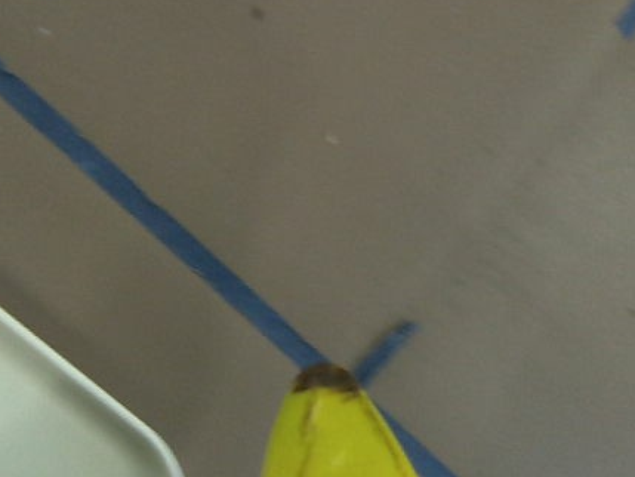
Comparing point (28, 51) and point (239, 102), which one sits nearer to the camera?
point (28, 51)

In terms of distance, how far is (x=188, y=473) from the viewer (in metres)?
0.27

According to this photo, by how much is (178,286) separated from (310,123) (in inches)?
3.41

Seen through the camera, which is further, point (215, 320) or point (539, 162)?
point (539, 162)

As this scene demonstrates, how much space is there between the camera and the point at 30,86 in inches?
9.88

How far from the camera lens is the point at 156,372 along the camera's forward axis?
263 millimetres

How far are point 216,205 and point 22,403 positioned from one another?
102 mm

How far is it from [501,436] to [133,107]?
0.21 metres

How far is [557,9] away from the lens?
33.0cm

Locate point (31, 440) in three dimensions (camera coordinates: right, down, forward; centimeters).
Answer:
(-10.3, 7.3, 24.5)

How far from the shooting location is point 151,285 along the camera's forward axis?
0.26 metres

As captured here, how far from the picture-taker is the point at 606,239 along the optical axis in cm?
33.4

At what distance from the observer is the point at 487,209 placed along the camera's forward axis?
1.028 feet

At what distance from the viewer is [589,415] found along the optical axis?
0.33 metres

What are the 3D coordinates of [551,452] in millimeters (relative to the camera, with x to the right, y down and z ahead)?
(106, 97, 320)

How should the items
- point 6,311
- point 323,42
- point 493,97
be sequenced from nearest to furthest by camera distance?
point 6,311 → point 323,42 → point 493,97

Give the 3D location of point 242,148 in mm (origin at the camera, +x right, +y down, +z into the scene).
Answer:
(-31, -36, 277)

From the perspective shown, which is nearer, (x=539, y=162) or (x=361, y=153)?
(x=361, y=153)

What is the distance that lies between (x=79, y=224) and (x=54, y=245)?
0.01 metres

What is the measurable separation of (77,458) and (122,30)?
0.533 ft

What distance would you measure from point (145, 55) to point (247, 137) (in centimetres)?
5.1

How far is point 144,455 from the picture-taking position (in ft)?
0.85

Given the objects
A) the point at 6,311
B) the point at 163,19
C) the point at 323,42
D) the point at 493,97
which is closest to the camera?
the point at 6,311
